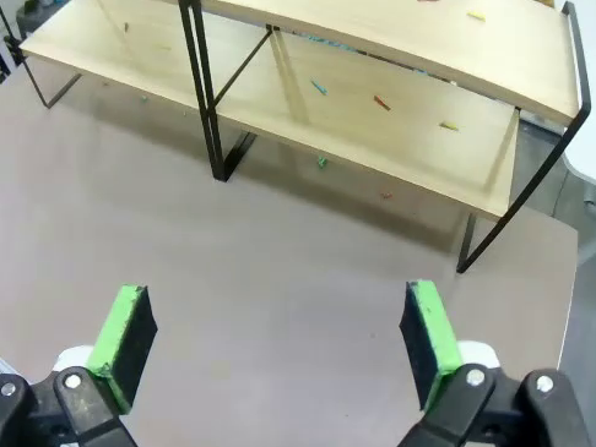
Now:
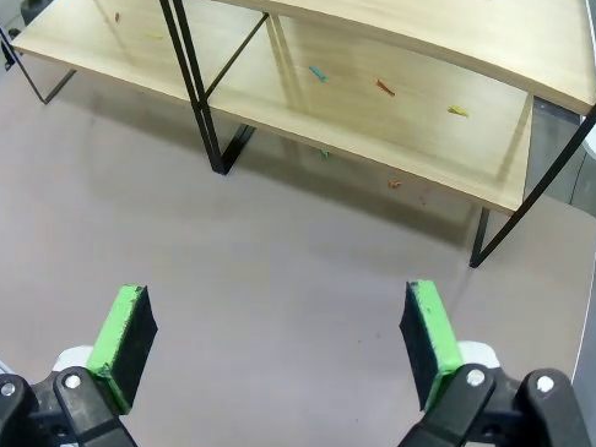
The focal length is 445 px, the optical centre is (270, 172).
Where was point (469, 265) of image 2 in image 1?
[456, 270]
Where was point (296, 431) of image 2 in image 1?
[293, 426]
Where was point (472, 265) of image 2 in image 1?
[459, 270]
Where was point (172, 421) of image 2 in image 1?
[172, 417]
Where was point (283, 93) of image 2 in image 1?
[286, 104]
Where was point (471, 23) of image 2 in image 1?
[465, 44]
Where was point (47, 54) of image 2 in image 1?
[56, 58]
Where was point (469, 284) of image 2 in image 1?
[457, 289]
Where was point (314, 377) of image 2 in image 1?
[310, 374]
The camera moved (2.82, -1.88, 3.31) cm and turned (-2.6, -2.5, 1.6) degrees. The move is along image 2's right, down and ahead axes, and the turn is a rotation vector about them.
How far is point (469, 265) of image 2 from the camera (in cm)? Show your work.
In image 1: (456, 270)
Lens distortion: too large to triangulate
Depth ≈ 57.6 cm
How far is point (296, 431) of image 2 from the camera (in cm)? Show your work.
In image 1: (293, 426)
Lens distortion: too large to triangulate
Depth ≈ 48.2 cm
